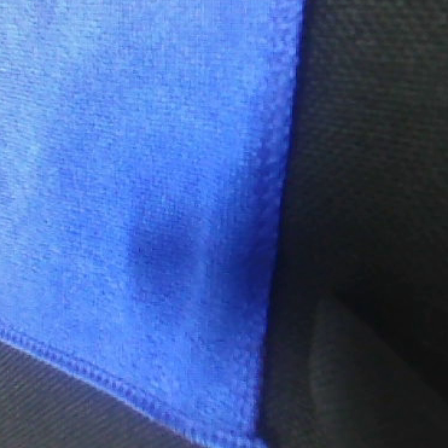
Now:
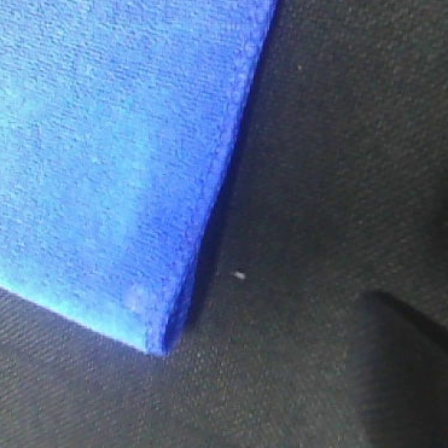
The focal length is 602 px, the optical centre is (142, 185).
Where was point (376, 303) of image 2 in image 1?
on the gripper
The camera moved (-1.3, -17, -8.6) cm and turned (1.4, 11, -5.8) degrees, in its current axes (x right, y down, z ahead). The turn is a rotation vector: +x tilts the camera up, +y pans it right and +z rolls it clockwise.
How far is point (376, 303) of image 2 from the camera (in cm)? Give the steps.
In image 1: it moves with the camera, so can't triangulate
Depth ≈ 10.9 cm
